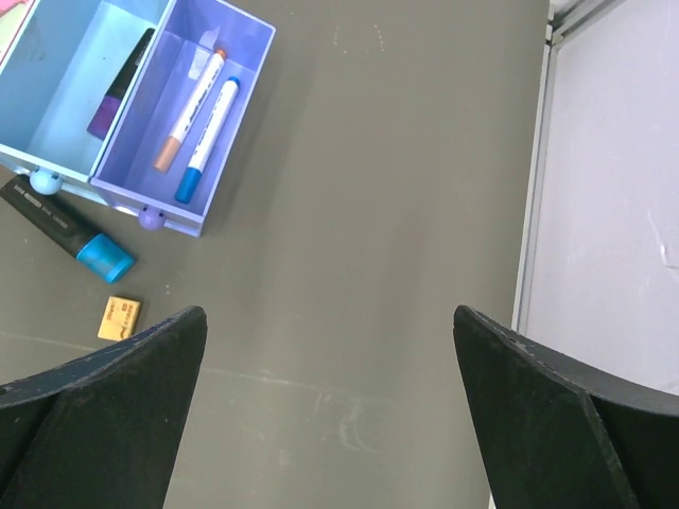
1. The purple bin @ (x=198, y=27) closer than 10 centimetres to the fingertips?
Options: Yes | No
No
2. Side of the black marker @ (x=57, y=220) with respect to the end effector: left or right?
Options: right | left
left
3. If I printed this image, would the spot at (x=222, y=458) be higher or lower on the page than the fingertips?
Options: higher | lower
lower
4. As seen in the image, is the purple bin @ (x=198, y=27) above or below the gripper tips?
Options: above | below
above
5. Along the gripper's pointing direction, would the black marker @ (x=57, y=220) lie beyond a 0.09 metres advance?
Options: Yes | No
Yes
